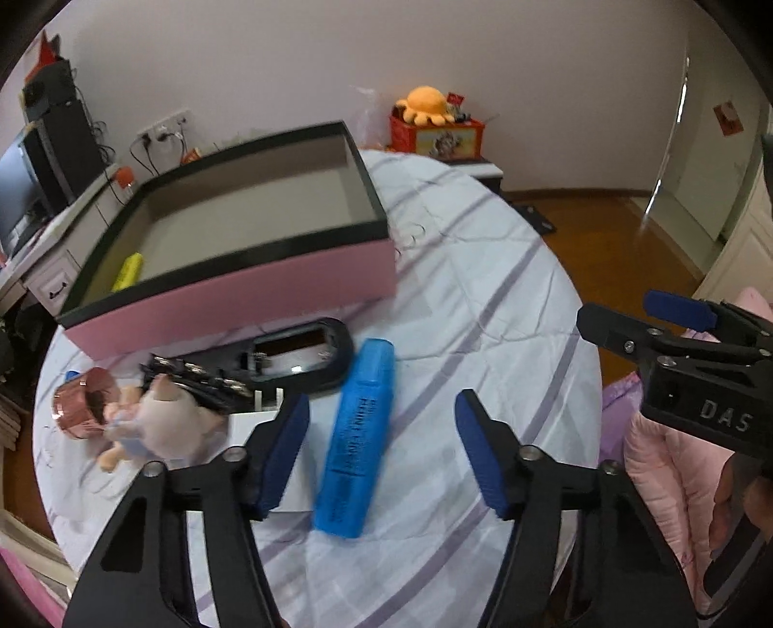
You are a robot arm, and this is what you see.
- Tell me the distance from the viewpoint to the yellow highlighter located at (128,271).
- 222 millimeters
- gripper aperture needed for the blue highlighter located at (357,440)?
- 26 millimeters
- What's the depth of the white striped quilt located at (483,314) in this frame?
- 181 millimeters
- Give me the depth of the blue highlighter located at (357,440).
- 128 millimeters
